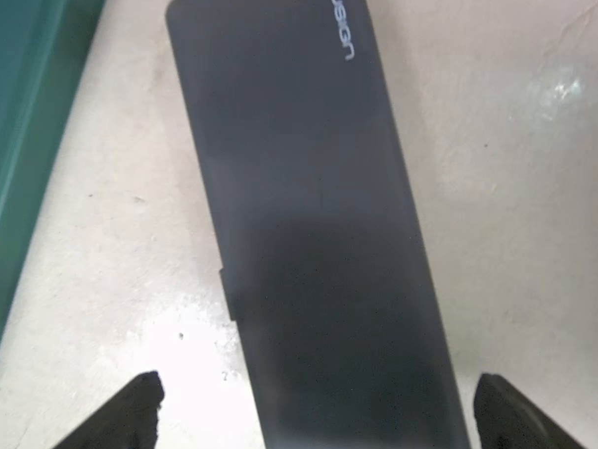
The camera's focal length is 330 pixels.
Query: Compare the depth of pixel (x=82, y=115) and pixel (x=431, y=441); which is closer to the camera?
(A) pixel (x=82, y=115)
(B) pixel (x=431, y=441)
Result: (B)
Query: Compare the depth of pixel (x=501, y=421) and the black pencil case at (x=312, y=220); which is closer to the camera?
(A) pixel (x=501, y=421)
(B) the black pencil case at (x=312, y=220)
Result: (A)
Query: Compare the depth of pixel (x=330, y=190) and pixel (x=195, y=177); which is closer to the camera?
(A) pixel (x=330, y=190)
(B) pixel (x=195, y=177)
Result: (A)
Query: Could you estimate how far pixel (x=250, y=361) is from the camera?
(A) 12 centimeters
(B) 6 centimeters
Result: (A)
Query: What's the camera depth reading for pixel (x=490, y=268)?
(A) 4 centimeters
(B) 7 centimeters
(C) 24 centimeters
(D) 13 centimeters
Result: (D)
